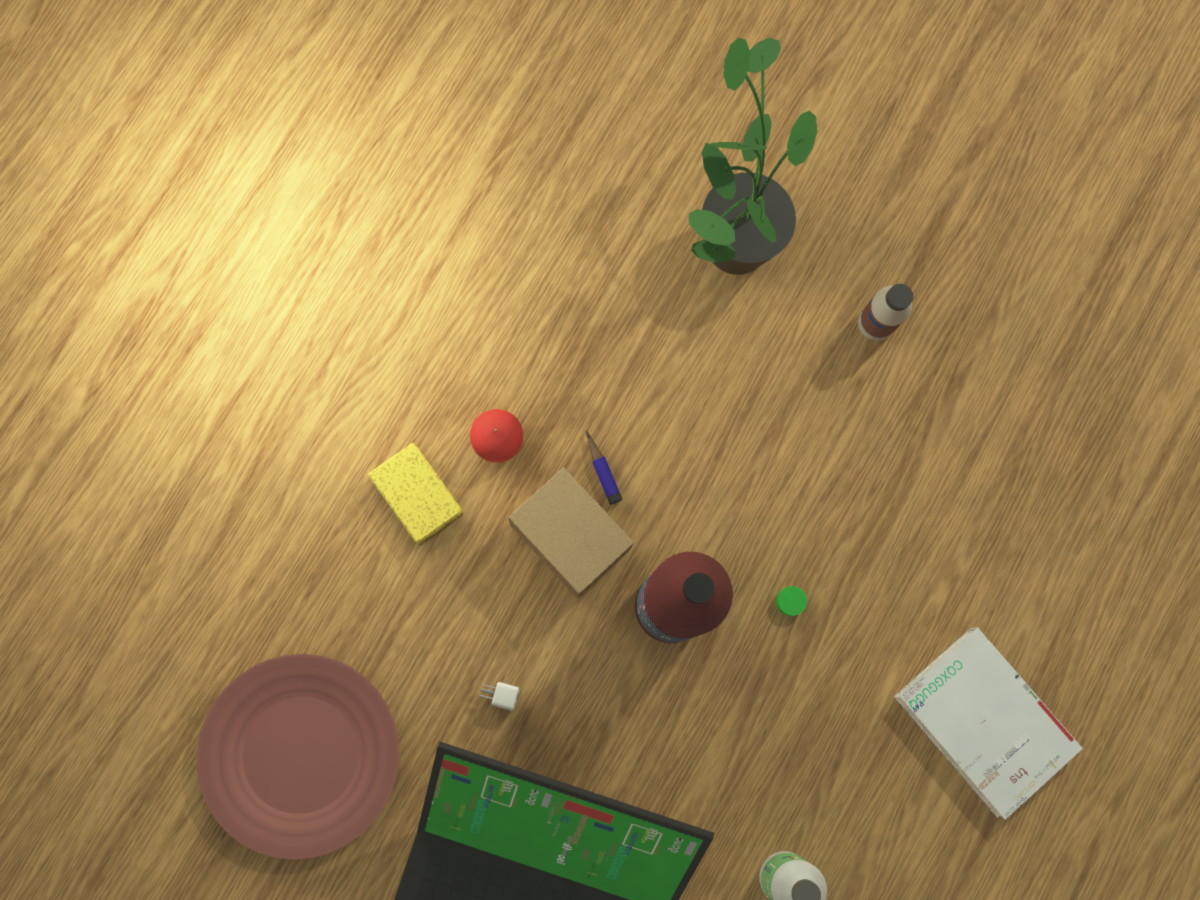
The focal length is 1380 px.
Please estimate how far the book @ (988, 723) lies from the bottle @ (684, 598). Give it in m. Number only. 0.48
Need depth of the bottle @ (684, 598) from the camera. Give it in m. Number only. 1.38
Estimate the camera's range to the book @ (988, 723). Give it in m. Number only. 1.63
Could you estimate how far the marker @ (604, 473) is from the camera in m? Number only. 1.67
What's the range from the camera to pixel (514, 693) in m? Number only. 1.61
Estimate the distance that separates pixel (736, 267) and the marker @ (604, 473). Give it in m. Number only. 0.30
